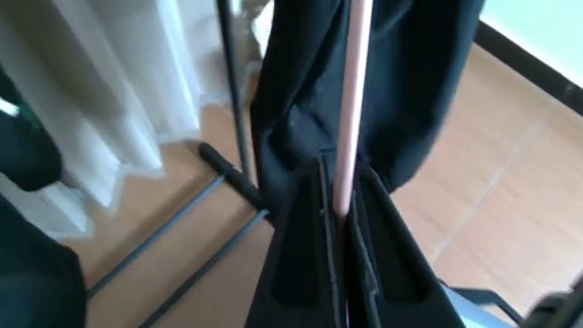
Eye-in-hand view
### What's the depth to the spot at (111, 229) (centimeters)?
About 118.7 centimeters.

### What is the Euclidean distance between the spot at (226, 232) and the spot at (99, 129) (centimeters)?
Approximately 41.4 centimeters.

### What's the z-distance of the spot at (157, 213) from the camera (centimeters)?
I'd estimate 121.6 centimeters.

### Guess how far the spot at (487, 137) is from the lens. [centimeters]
Estimated at 137.1 centimeters.

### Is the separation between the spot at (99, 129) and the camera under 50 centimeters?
no

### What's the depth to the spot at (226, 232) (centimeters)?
Close to 119.4 centimeters.

